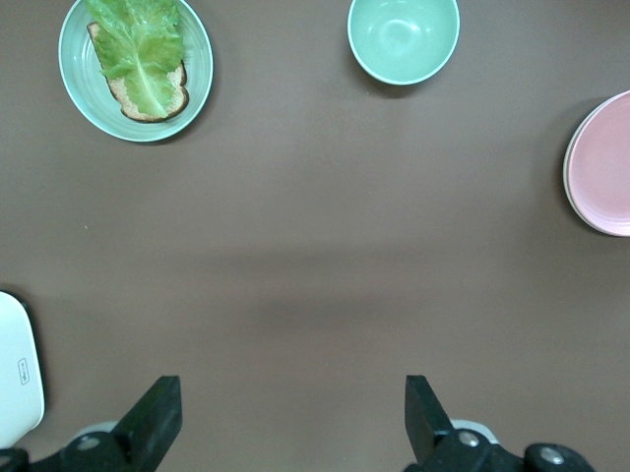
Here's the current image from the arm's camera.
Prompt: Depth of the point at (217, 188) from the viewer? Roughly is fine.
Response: I'd say 54 cm.

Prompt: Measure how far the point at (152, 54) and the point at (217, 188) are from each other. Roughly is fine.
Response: About 19 cm.

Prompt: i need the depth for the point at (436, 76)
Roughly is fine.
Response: About 51 cm.

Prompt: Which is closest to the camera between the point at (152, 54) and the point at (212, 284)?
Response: I'd say the point at (152, 54).

